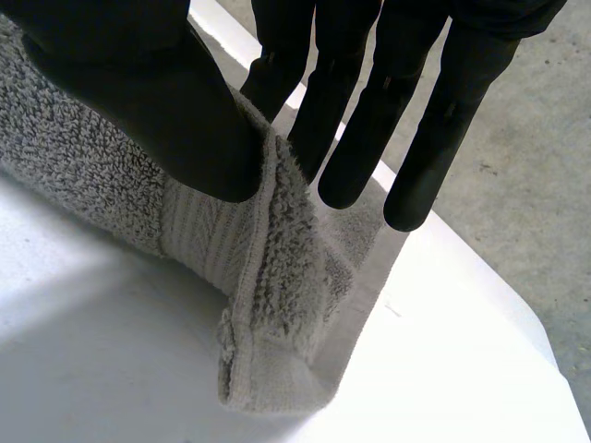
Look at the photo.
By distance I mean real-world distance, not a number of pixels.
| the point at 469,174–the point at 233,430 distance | 23 in. |
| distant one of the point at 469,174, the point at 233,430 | The point at 469,174. |
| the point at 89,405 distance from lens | 5 in. |
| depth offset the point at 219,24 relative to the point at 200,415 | 18 in. |
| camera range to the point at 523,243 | 23 in. |
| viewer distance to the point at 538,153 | 22 in. |
